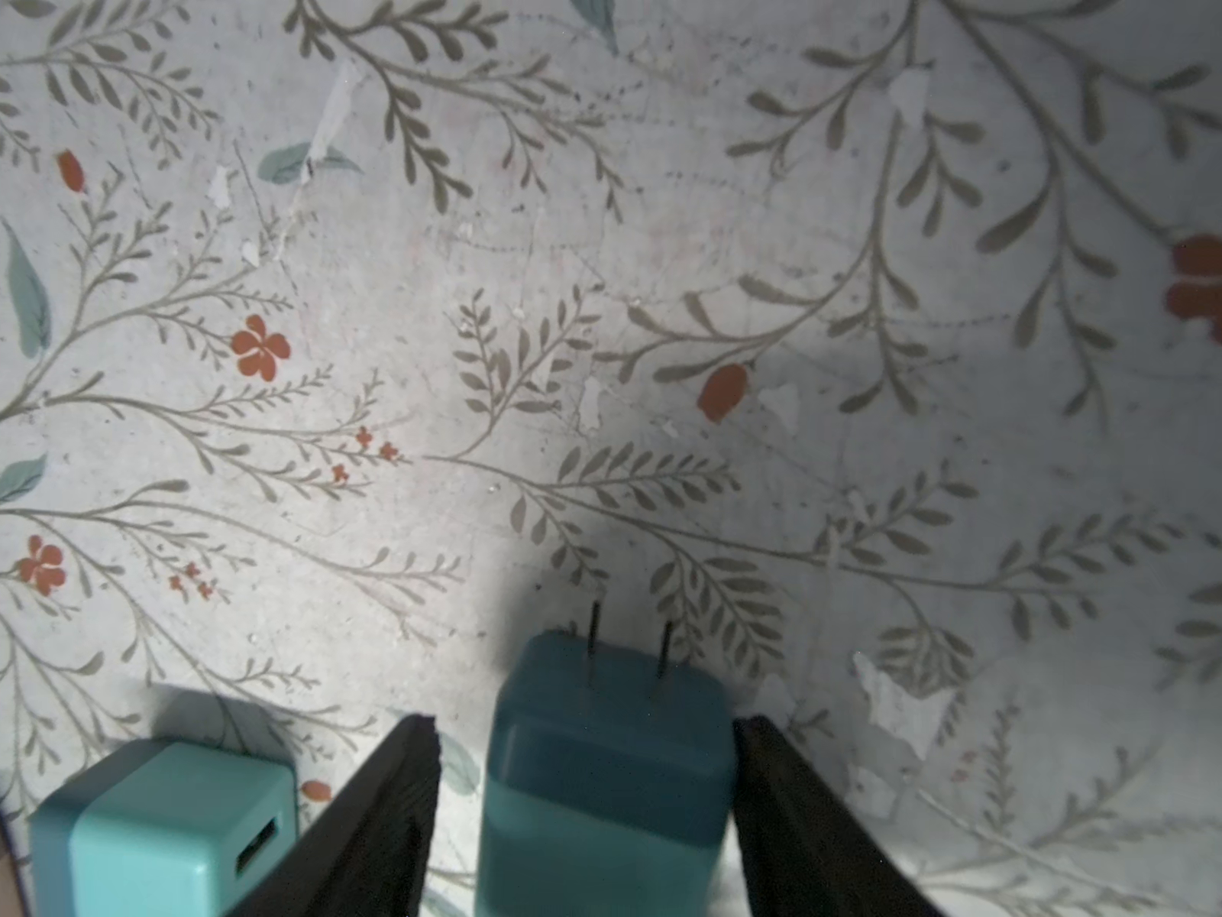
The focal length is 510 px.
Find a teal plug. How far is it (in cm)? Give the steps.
Pixel: (609, 788)
Opposite edges: (488, 757), (735, 779)
Apparent span = √((735 - 488)² + (779 - 757)²) = 248 px
Real span ≈ 4.1 cm
Distance = focal length × real span / apparent span = 510 × 4.1 / 248 = 8.4 cm
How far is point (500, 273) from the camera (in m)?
0.104
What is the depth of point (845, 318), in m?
0.093
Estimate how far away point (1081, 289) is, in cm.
8.5
